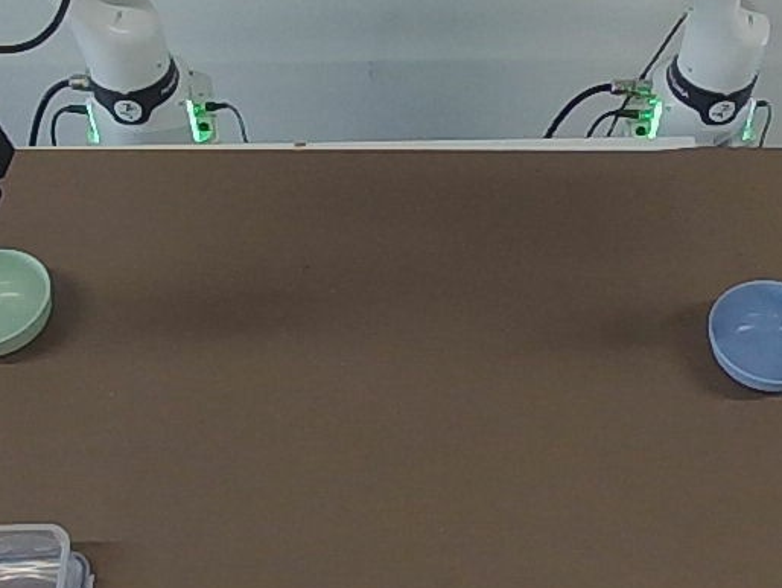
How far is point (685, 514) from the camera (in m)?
0.95
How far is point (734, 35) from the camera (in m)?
1.21
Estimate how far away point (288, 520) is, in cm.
94.1
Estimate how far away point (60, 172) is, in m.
1.21
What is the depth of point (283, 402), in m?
1.02
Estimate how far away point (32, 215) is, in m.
1.17
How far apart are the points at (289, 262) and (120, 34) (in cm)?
38.1
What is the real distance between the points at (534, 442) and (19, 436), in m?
0.55
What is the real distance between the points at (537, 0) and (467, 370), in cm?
102.8
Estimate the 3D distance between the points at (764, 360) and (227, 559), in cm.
62.2
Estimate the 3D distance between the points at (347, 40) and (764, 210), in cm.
98.3
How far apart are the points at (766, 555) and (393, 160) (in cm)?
66.6
